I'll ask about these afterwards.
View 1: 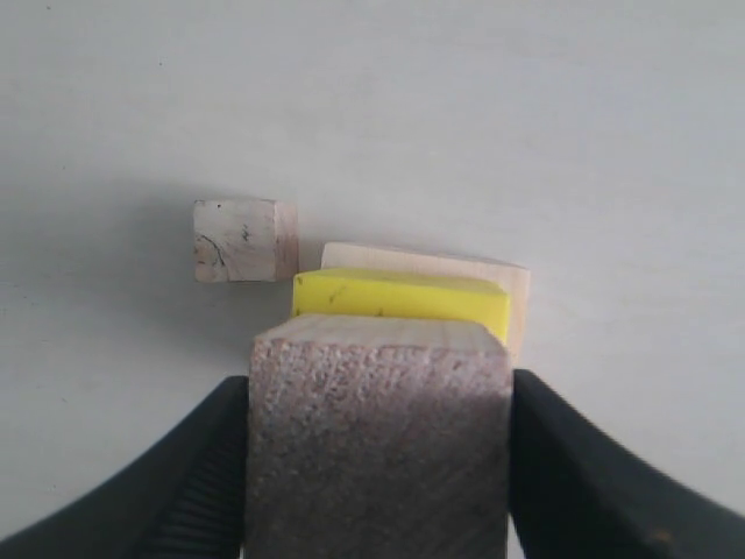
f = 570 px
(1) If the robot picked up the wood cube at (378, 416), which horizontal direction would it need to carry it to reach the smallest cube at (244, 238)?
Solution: left
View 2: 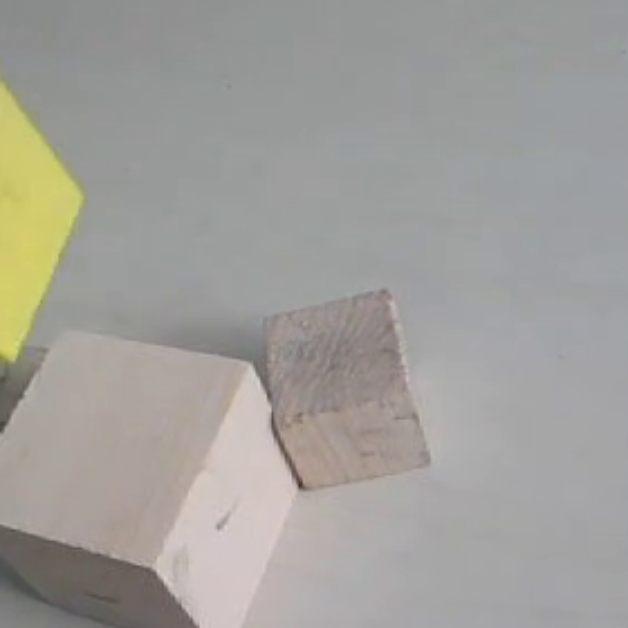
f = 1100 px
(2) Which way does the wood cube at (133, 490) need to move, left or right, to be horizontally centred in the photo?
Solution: right
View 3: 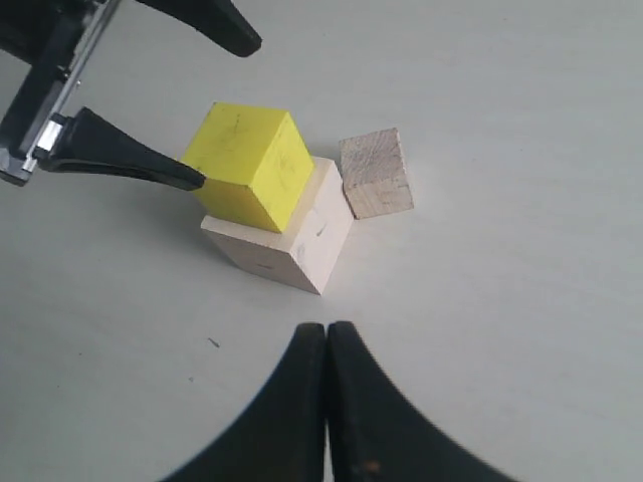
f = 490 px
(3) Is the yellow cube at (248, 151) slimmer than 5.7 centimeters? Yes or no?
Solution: no
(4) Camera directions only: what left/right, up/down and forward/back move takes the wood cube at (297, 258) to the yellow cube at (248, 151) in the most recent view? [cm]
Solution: left: 2.9 / up: 7.1 / back: 3.8
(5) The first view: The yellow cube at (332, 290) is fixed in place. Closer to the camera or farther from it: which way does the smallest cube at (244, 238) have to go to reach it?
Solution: closer
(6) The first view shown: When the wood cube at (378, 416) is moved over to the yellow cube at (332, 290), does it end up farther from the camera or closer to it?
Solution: farther
